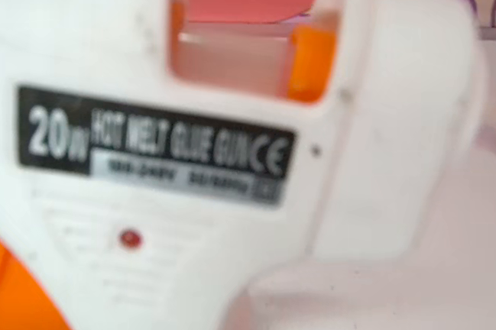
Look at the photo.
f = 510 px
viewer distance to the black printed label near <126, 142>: 51 millimeters.
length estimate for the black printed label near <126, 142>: 27 millimeters.
